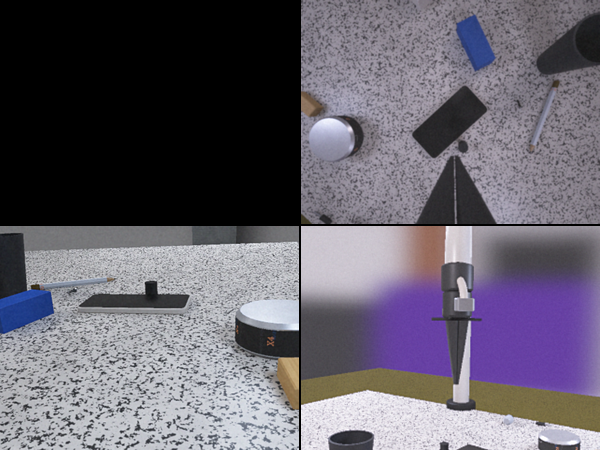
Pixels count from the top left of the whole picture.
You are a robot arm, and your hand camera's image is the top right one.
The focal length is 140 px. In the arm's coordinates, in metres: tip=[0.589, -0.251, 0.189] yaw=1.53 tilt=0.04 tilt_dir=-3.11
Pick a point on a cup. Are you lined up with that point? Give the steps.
Cup: pixel (568, 50)
Going straight down, the gripper lands at: (454, 135)
Offset right in the image ~ 0.157 m
Offset up in the image ~ 0.128 m
Image right, in the arm's axes = (cos(yaw), sin(yaw)) = (cos(1.53), sin(1.53)) = (0.041, 0.999)
Image up, in the arm's axes = (-sin(yaw), cos(yaw)) = (-0.999, 0.041)
Move = offset right * image right + offset up * image up = 0.157 * (0.041, 0.999) + 0.128 * (-0.999, 0.041) = (-0.121, 0.162) m
Target = tip + move = (0.589, -0.251) + (-0.121, 0.162) = (0.468, -0.089) m
Length of the move = sqrt((-0.121)**2 + 0.162**2) = 0.202 m
Lined up (within 0.02 m)? 0.202 >= 0.02, so no
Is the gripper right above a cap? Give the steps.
Cap: pixel (463, 146)
Going straight down, the gripper lands at: (454, 135)
Offset right in the image ~ 0.016 m
Offset up in the image ~ -0.018 m
Image right, in the arm's axes = (cos(yaw), sin(yaw)) = (cos(1.53), sin(1.53)) = (0.041, 0.999)
Image up, in the arm's axes = (-sin(yaw), cos(yaw)) = (-0.999, 0.041)
Move = offset right * image right + offset up * image up = 0.016 * (0.041, 0.999) + (-0.018) * (-0.999, 0.041) = (0.019, 0.015) m
Target = tip + move = (0.589, -0.251) + (0.019, 0.015) = (0.608, -0.236) m
Length of the move = sqrt(0.019**2 + 0.015**2) = 0.024 m
Lined up (within 0.02 m)? 0.024 >= 0.02, so no
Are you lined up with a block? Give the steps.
Block: pixel (475, 42)
Going straight down, the gripper lands at: (454, 135)
Offset right in the image ~ 0.040 m
Offset up in the image ~ 0.168 m
Image right, in the arm's axes = (cos(yaw), sin(yaw)) = (cos(1.53), sin(1.53)) = (0.041, 0.999)
Image up, in the arm's axes = (-sin(yaw), cos(yaw)) = (-0.999, 0.041)
Move = offset right * image right + offset up * image up = 0.040 * (0.041, 0.999) + 0.168 * (-0.999, 0.041) = (-0.166, 0.047) m
Target = tip + move = (0.589, -0.251) + (-0.166, 0.047) = (0.423, -0.204) m
Length of the move = sqrt((-0.166)**2 + 0.047**2) = 0.173 m
Lined up (within 0.02 m)? 0.173 >= 0.02, so no
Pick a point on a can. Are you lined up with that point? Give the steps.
Can: pixel (336, 137)
Going straight down, the gripper lands at: (454, 135)
Offset right in the image ~ -0.212 m
Offset up in the image ~ 0.004 m
Image right, in the arm's axes = (cos(yaw), sin(yaw)) = (cos(1.53), sin(1.53)) = (0.041, 0.999)
Image up, in the arm's axes = (-sin(yaw), cos(yaw)) = (-0.999, 0.041)
Move = offset right * image right + offset up * image up = -0.212 * (0.041, 0.999) + 0.004 * (-0.999, 0.041) = (-0.013, -0.212) m
Target = tip + move = (0.589, -0.251) + (-0.013, -0.212) = (0.576, -0.463) m
Length of the move = sqrt((-0.013)**2 + (-0.212)**2) = 0.212 m
Lined up (within 0.02 m)? 0.212 >= 0.02, so no
